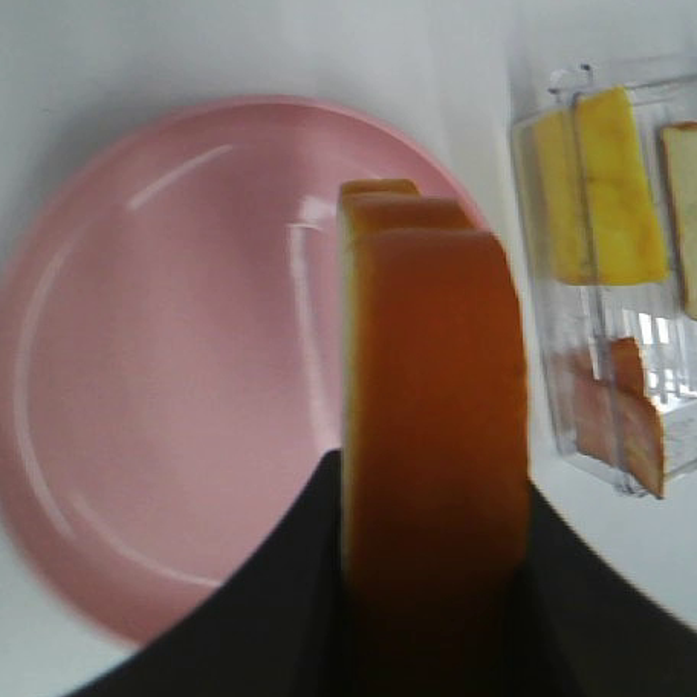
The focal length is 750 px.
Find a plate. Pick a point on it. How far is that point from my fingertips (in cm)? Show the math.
Where the fingertips would meet: pixel (412, 502), depth ≈ 12.1 cm
Plate: pixel (159, 364), depth ≈ 28.1 cm
Ahead = object depth − fingertip depth = 28.1 − 12.1 = 16.0 cm
Right of the fingertips ≈ -9.4 cm
Down from the fingertips ≈ -0.9 cm
Total distance = √(ahead² + right² + down²) = √(16.0² + (-9.4)² + (-0.9)²) = 18.6 cm
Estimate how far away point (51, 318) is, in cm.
25.9
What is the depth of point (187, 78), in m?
0.292
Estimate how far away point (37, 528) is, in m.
0.250
